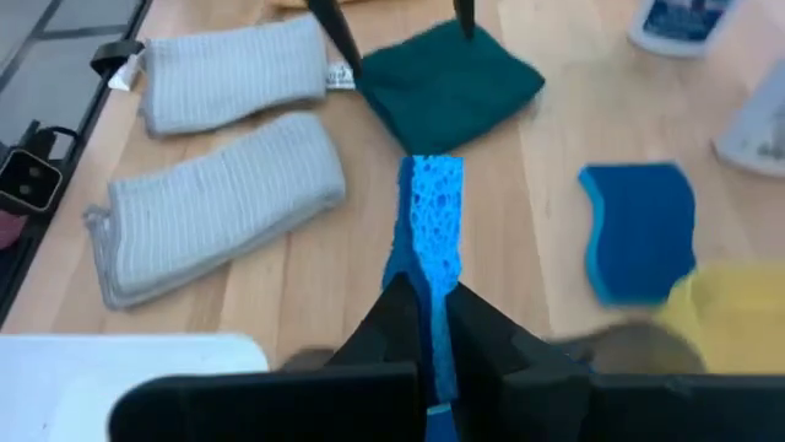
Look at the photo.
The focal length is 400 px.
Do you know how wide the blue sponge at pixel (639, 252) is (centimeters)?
roughly 6.4 cm

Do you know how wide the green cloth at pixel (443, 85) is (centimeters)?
roughly 12.5 cm

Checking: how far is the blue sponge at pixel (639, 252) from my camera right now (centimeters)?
roughly 26.0 cm

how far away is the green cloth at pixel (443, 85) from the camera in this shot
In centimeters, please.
roughly 34.1 cm

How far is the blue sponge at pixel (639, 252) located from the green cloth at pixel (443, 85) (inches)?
roughly 7.8 in

